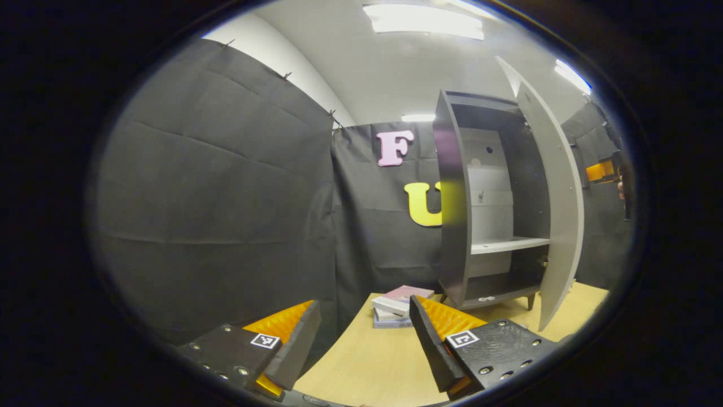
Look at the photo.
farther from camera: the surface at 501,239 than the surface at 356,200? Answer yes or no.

No.

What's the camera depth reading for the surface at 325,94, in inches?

It's 73.8 in away.

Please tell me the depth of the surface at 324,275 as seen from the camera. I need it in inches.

Around 39.9 in.

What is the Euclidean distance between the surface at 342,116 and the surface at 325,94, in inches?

Around 23.3 in, point to point.

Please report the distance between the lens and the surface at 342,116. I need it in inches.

It's about 95.7 in away.

